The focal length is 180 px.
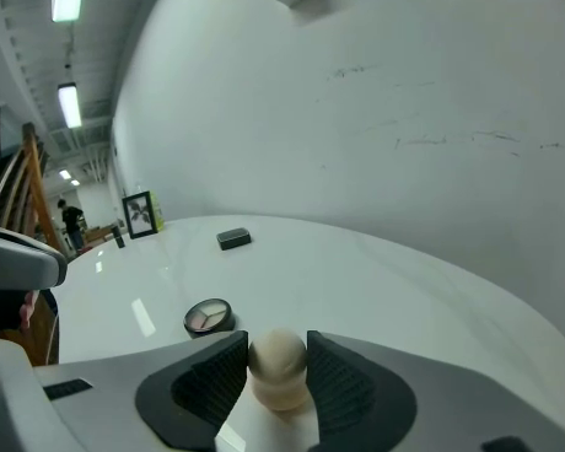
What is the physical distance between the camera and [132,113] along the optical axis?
51.61 inches

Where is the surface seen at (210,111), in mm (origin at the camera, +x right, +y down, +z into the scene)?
(-254, -420, 602)

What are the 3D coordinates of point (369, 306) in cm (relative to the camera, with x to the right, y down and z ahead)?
(8.9, 8.0, 17.0)

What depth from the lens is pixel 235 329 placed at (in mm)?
163

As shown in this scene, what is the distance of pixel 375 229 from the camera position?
37.4cm

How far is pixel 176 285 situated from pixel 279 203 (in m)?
0.35

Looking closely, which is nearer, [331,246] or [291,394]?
[291,394]

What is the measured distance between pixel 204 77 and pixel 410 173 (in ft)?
2.40

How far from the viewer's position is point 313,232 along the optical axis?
0.39 metres

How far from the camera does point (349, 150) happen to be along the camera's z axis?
1.196 feet

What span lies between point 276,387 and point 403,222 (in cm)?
36.0

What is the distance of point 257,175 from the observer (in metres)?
0.55

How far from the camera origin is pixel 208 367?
5.9cm

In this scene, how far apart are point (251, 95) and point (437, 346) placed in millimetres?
629

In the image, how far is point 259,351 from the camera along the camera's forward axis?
3.52 inches

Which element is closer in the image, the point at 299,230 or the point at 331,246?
the point at 331,246

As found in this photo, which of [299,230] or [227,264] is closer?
[227,264]

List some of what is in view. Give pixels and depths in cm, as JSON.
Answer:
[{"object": "sponge", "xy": [278, 360], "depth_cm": 8.7}]
